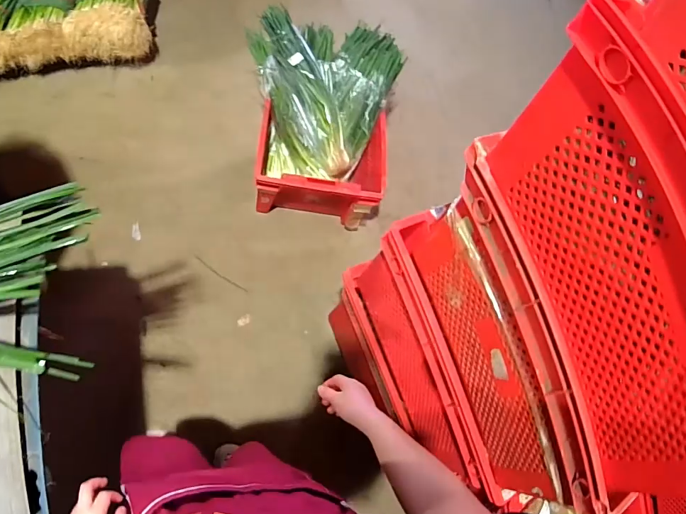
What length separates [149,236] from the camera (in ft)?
4.80

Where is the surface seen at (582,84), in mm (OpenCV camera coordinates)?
(265, -173, 390)

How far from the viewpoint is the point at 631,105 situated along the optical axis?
34.2cm

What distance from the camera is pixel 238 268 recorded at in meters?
1.50

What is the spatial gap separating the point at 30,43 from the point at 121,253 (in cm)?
98.4

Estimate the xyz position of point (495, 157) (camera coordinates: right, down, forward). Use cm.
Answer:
(21.6, -13.2, 57.1)

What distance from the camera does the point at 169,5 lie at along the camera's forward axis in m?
1.86

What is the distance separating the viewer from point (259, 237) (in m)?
1.57

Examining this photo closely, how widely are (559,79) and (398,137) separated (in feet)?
5.39

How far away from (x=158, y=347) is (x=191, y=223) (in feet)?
1.55

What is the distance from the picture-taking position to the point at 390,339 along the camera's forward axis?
1044 millimetres

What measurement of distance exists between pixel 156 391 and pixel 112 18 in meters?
1.43

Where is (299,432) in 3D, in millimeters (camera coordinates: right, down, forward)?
(-127, 587, 1367)

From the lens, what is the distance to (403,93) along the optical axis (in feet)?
7.36

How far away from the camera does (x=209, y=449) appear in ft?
4.13

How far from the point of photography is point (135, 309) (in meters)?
1.32
